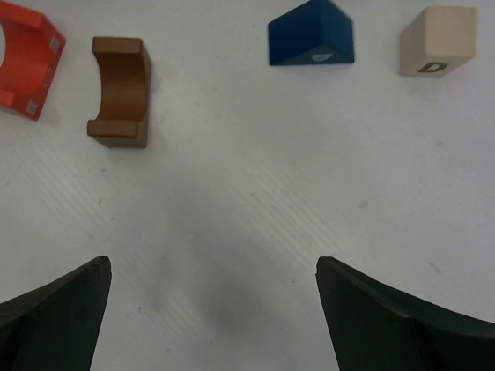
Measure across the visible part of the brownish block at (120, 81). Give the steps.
True size ≈ 6.3 cm
Endpoints: (116, 146), (123, 38)
Size in the image = √((123 - 116)² + (146 - 38)²) = 108 px
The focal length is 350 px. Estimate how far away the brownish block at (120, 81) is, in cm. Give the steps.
Distance = focal length × true size / size in the image = 350 × 6.3 / 108 = 20.4 cm
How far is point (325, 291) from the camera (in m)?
0.138
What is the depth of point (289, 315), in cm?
22.4
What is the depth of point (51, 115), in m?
0.230
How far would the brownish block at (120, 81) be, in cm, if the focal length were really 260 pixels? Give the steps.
Distance = focal length × true size / size in the image = 260 × 6.3 / 108 = 15.2 cm
